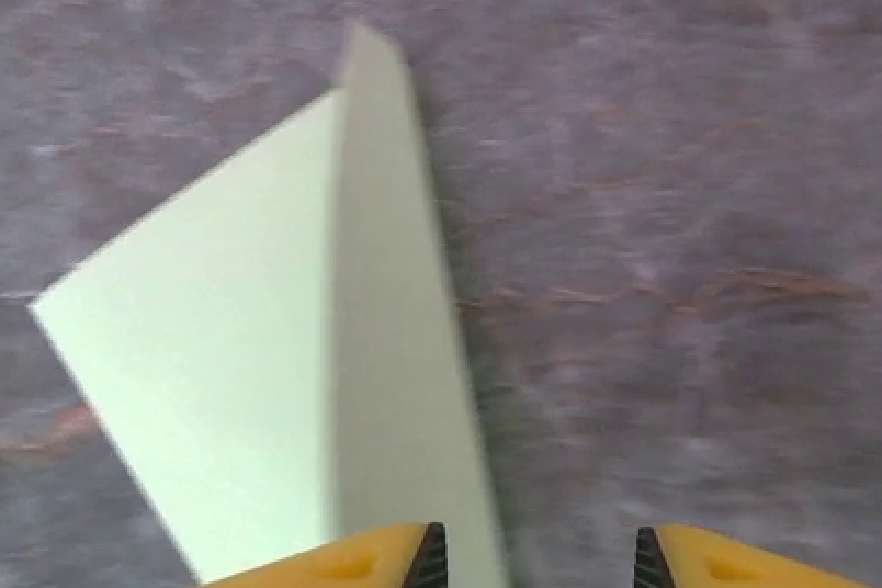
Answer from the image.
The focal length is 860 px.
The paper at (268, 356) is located 9.2 cm from the end effector's fingertips.
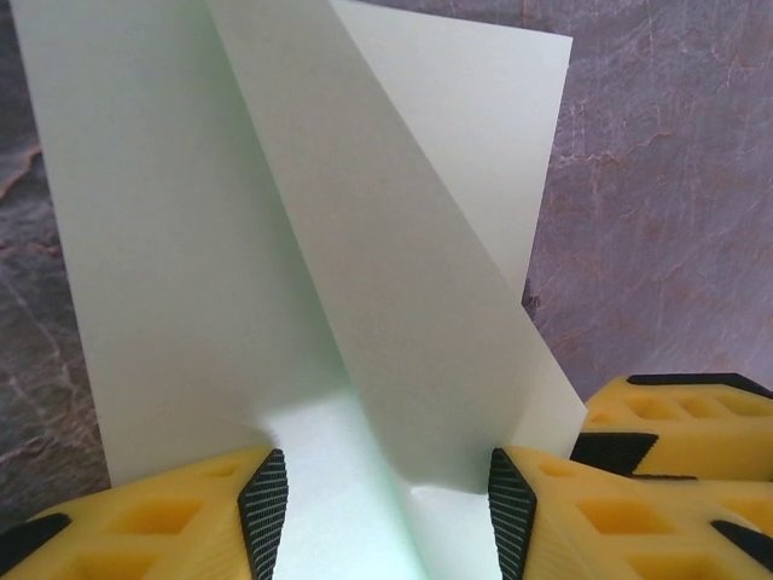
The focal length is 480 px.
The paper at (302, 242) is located 4.8 cm from the end effector's fingertips.
